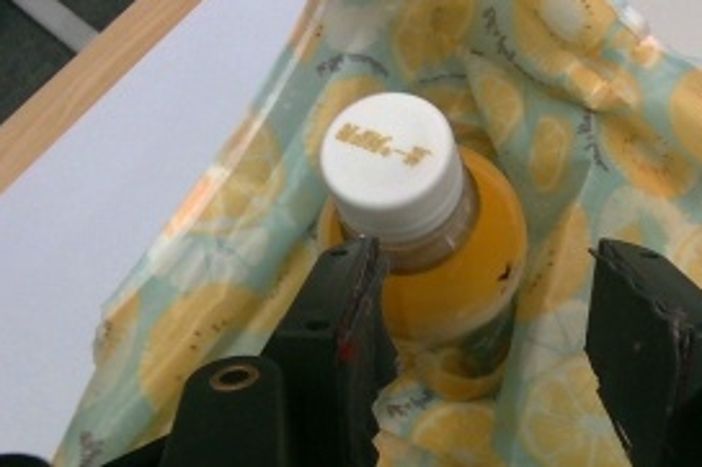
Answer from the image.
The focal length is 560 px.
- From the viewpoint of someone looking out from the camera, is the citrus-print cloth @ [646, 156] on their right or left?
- Right.
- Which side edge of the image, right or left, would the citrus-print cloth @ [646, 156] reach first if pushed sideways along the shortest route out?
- Right.
